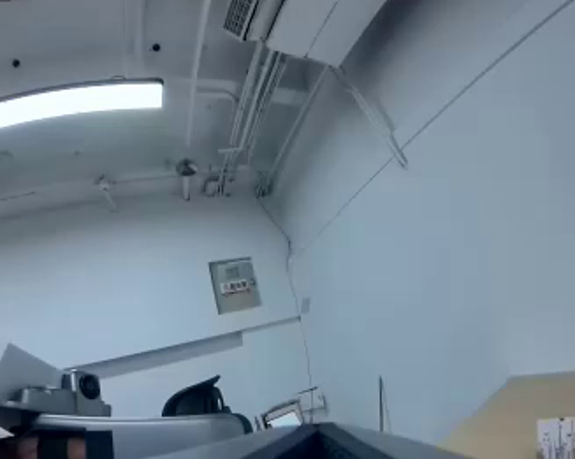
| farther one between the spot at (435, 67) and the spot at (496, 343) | The spot at (435, 67). |
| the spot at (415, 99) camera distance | 138 centimeters. |
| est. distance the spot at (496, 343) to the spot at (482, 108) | 109 centimeters. |
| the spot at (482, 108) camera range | 102 centimeters. |
